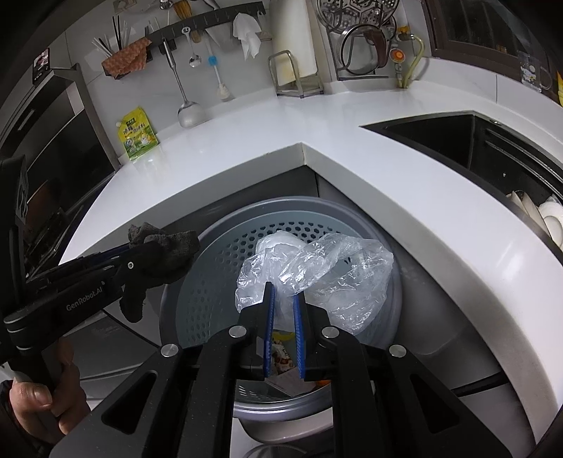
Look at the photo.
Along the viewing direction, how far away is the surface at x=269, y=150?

27 cm

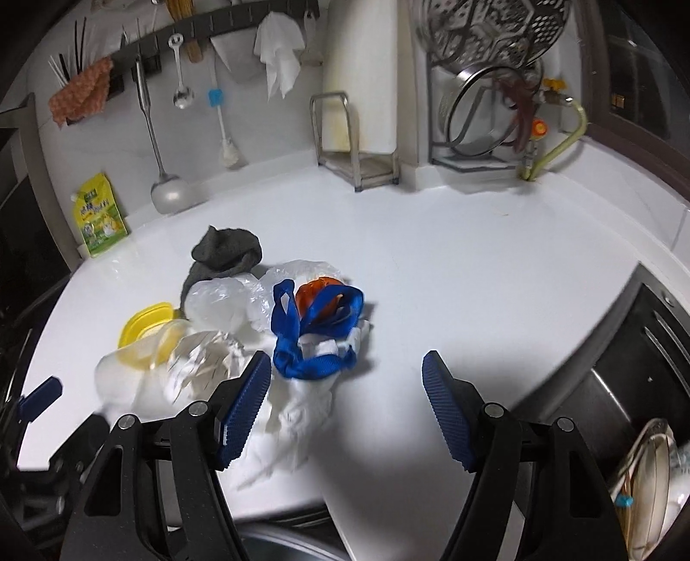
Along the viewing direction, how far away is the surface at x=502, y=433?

6 cm

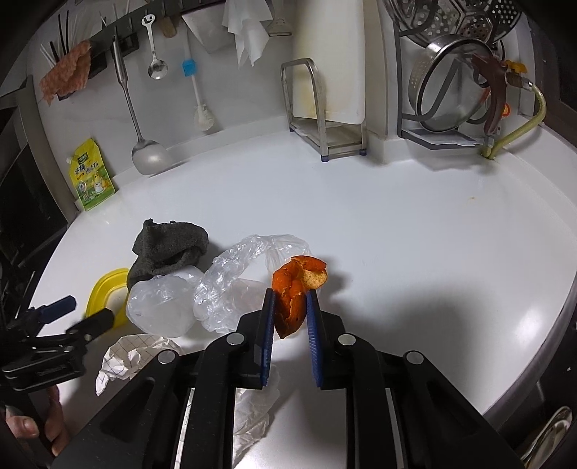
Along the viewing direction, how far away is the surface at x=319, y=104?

27 cm

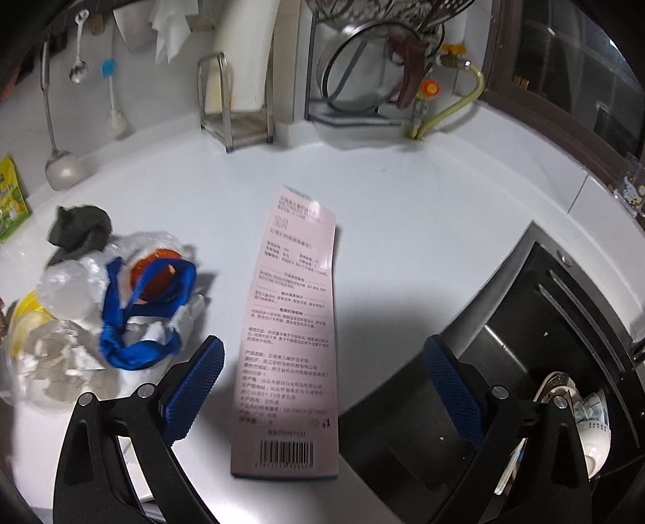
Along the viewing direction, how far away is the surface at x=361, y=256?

20 cm

